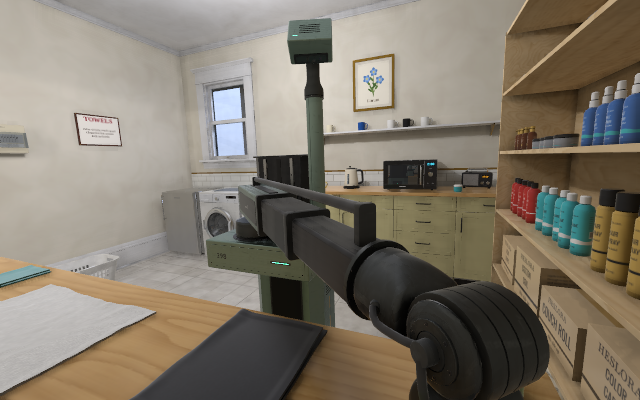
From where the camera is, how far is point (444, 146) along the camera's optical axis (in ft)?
9.35

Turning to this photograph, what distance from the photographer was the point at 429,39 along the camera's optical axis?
275.7 cm

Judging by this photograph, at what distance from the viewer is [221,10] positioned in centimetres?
291.4

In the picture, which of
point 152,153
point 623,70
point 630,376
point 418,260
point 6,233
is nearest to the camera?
point 418,260

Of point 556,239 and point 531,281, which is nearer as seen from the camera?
point 556,239

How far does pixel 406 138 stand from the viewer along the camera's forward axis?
2.98 m

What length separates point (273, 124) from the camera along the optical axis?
11.686ft

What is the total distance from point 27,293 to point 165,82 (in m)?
3.82

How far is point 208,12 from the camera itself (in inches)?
115.90

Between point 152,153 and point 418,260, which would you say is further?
point 152,153

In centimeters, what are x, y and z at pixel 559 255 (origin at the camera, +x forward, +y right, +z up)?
(93.0, 81.0, -18.8)

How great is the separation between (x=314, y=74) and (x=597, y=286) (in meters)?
0.95

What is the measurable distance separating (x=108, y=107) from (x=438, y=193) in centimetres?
365.4

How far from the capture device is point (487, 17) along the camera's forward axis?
8.377ft

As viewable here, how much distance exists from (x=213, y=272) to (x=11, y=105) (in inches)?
91.48

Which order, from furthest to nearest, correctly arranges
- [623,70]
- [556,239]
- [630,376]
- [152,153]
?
[152,153], [623,70], [556,239], [630,376]

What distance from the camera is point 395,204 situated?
259.4 cm

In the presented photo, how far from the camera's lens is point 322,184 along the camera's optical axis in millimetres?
872

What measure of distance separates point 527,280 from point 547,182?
71.4 centimetres

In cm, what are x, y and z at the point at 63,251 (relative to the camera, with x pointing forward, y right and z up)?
(277.5, -258.8, -52.0)

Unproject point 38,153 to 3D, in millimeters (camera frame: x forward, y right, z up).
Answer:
(2581, -2641, 436)

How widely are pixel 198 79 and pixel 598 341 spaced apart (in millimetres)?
4495

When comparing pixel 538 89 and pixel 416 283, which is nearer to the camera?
pixel 416 283
